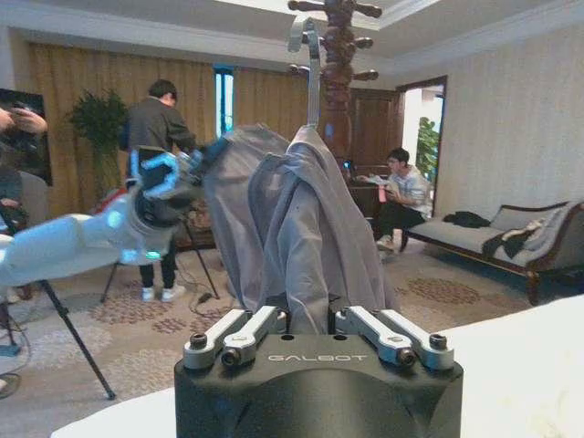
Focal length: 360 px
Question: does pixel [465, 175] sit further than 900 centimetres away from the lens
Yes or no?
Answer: no

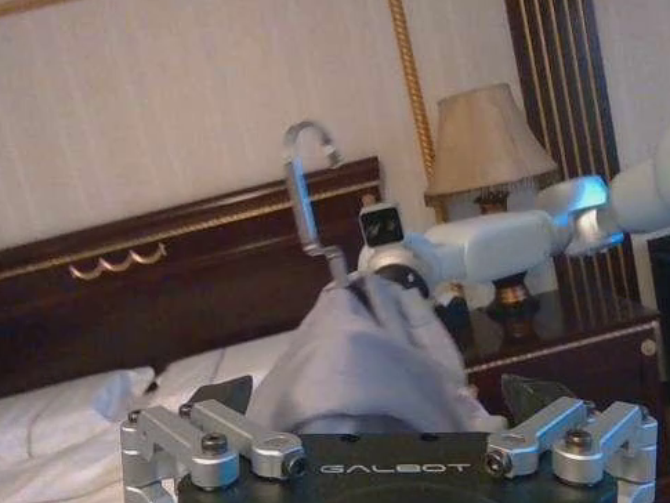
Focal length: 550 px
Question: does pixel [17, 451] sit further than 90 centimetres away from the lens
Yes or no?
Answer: yes

